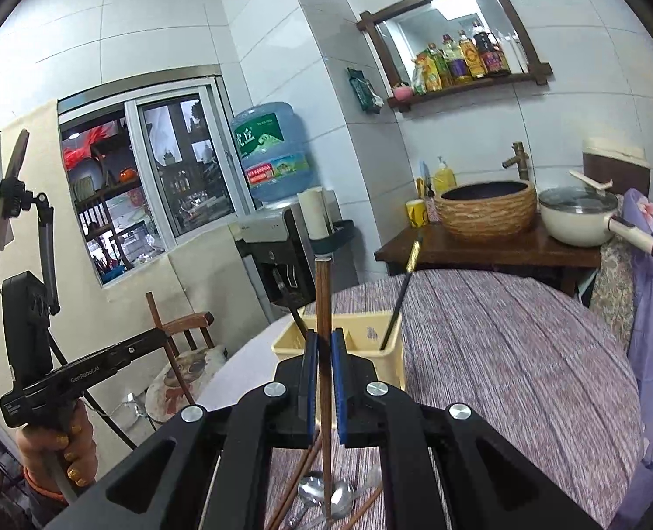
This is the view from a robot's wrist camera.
Which object has the greater depth, the spot at pixel (x=392, y=374) or the spot at pixel (x=140, y=74)?
The spot at pixel (x=140, y=74)

In three-dimensional space, how far apart are the spot at pixel (x=162, y=231) and the spot at pixel (x=392, y=374)? No need to be exact.
About 1.01 m

Say the depth of the spot at pixel (x=240, y=311). No need to be exact.
About 1.14 m

What distance is there between the spot at pixel (x=133, y=209) and the spot at pixel (x=324, y=118)? No need to be exact.
About 0.90 m

Tell me the distance from the camera to the spot at pixel (x=324, y=118). No need to be exact.
About 0.92 m

In this picture, how far from the camera is the spot at pixel (x=162, y=231)? No need to be exact.
About 0.92 m

For this image, determine the depth of the spot at pixel (x=193, y=197). No need to be exact.
About 1.06 m

Distance of the spot at pixel (x=133, y=209) from camera < 0.4 m? Yes or no?
No

